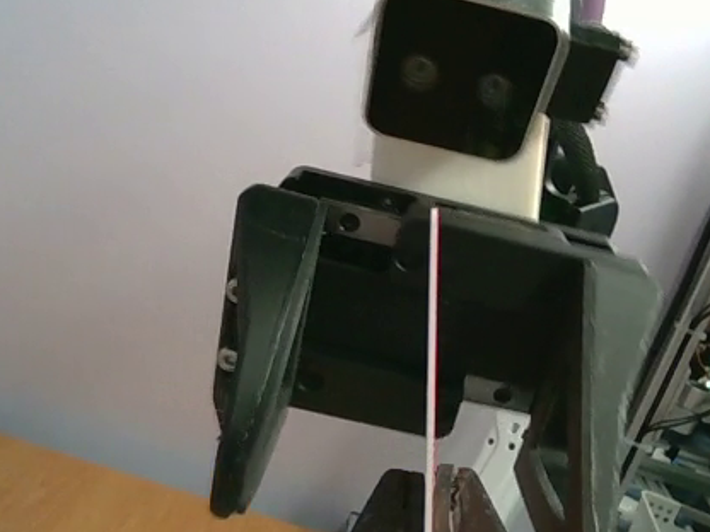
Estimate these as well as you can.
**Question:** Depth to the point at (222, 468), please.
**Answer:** It's 11.9 cm away.

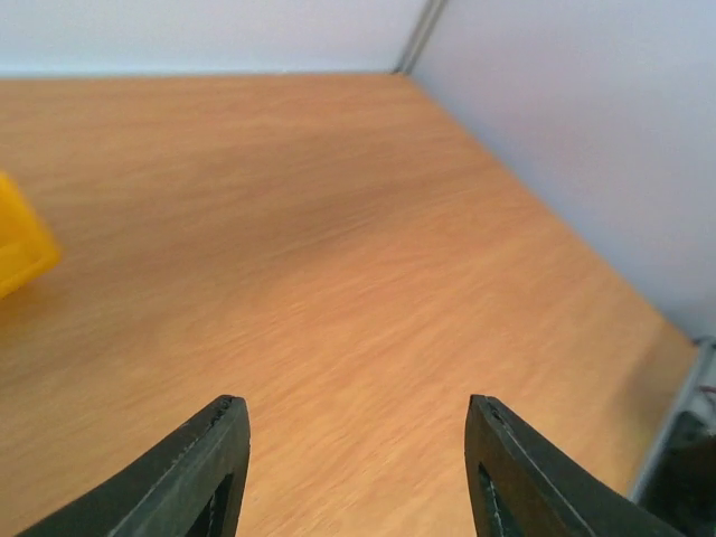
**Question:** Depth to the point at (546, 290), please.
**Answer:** It's 58.7 cm away.

